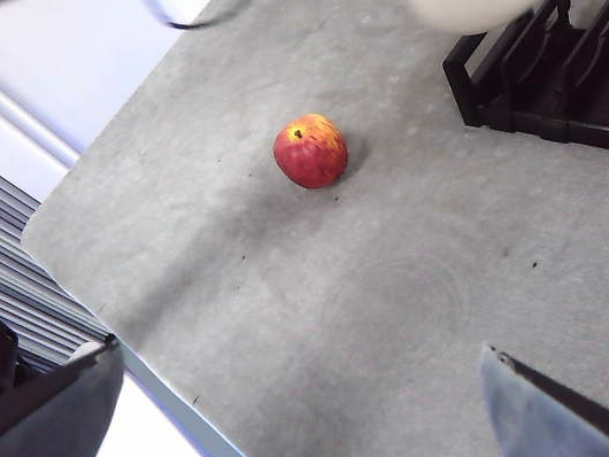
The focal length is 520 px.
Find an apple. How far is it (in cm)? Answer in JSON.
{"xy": [310, 152], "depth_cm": 51.7}
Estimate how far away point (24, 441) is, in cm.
8.4
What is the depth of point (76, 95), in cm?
143.5
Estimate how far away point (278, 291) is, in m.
0.52
